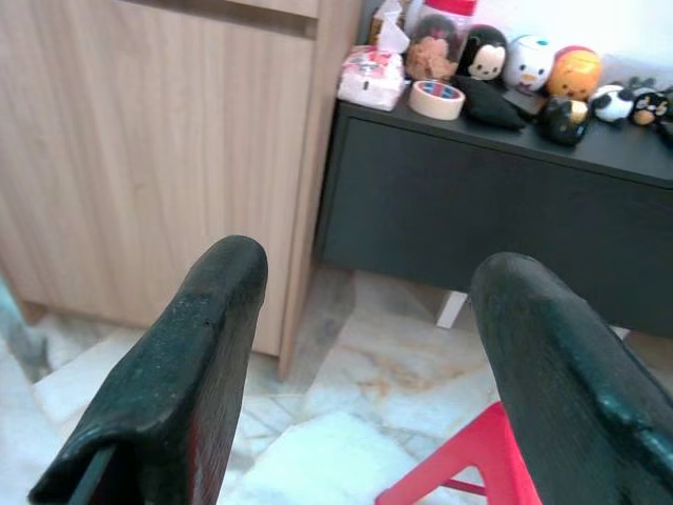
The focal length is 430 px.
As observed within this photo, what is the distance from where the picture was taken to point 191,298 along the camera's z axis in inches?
2.83

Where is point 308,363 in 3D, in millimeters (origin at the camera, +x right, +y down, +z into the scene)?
(-72, 259, 959)

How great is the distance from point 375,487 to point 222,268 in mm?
828

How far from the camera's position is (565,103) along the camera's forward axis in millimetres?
721

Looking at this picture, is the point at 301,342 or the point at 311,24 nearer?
the point at 311,24

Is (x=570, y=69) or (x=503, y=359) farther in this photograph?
(x=570, y=69)

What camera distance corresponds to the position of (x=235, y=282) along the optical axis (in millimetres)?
81

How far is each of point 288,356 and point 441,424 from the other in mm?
357

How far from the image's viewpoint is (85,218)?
0.69 m

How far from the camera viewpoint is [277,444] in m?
0.81

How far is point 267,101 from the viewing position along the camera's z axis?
52.3cm

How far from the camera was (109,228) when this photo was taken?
27.48 inches

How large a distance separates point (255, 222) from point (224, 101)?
18.7 centimetres

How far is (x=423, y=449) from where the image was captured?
0.85 m

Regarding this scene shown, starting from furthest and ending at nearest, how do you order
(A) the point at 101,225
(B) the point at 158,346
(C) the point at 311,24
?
(A) the point at 101,225, (C) the point at 311,24, (B) the point at 158,346

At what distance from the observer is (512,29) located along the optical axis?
0.95m

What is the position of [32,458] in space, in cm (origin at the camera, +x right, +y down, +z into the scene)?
(-53.0, 36.1, 72.3)

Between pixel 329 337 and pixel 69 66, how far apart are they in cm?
73.6

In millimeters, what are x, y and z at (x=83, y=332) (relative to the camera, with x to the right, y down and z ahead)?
(-561, 184, 918)

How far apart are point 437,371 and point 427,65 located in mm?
675

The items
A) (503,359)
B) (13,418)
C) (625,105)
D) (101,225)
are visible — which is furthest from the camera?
(625,105)

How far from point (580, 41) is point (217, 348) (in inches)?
45.30
